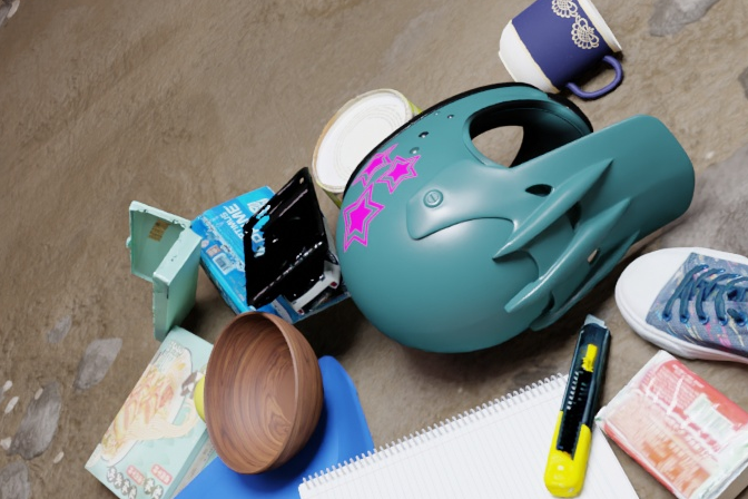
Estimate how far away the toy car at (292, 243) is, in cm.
96.4
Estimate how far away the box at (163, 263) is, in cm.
112.3
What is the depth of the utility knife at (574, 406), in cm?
80.6
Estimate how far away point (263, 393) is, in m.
0.900
